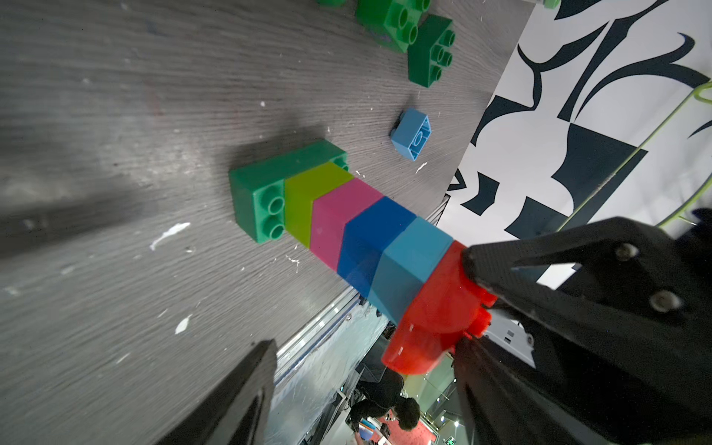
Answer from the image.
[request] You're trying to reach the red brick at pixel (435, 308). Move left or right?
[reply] Right, no doubt.
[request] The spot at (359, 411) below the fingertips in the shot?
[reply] Yes.
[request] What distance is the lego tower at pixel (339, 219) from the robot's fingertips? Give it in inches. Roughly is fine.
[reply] roughly 2 inches
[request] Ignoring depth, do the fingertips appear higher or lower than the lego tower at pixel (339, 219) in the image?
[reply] In the image, the fingertips appear lower than the lego tower at pixel (339, 219).
